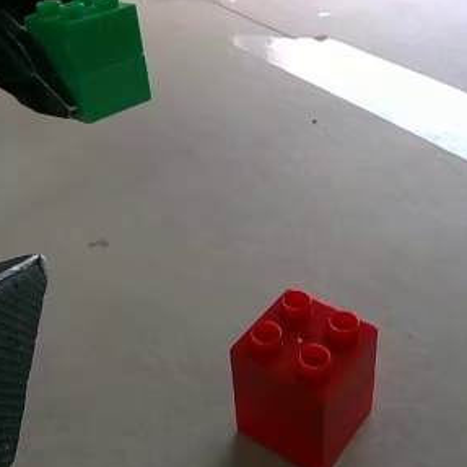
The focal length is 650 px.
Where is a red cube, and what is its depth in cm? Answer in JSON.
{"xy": [303, 360], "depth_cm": 17.2}
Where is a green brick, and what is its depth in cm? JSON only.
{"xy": [90, 38], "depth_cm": 22.7}
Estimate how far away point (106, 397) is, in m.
0.21
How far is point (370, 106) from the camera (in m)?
0.36
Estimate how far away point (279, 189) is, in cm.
30.0
